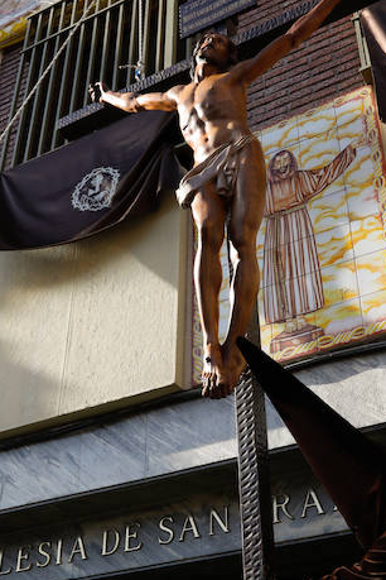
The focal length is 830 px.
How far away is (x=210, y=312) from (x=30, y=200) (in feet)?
11.8

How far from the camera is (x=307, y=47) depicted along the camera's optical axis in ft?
21.9

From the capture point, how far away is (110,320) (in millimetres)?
6068

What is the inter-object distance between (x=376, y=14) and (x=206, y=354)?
3.65 meters

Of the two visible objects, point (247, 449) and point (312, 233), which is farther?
point (312, 233)

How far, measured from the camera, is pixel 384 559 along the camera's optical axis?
215cm

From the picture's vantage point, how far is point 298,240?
571 cm

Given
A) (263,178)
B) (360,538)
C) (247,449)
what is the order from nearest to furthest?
(360,538) → (247,449) → (263,178)

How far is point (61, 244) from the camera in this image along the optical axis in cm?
649

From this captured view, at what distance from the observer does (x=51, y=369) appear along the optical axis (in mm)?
6089

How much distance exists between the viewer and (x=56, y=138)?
778 cm

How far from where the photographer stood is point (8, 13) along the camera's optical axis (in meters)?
9.16

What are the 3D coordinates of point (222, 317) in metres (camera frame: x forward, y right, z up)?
(5.80, 0.21, -0.19)

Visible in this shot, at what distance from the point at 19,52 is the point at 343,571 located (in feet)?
25.2

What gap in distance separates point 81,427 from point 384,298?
225 cm

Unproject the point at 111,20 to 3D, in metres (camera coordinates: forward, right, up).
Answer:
(8.31, -0.81, 2.69)

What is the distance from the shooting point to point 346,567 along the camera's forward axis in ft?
7.53

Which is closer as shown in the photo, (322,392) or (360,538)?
(360,538)

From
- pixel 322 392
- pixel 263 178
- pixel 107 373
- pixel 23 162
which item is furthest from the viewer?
pixel 23 162

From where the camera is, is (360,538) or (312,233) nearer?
(360,538)

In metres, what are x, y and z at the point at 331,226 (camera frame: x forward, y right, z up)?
(5.65, 0.95, 0.43)

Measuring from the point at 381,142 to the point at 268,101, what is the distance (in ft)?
4.04

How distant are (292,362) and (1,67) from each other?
5.29 m
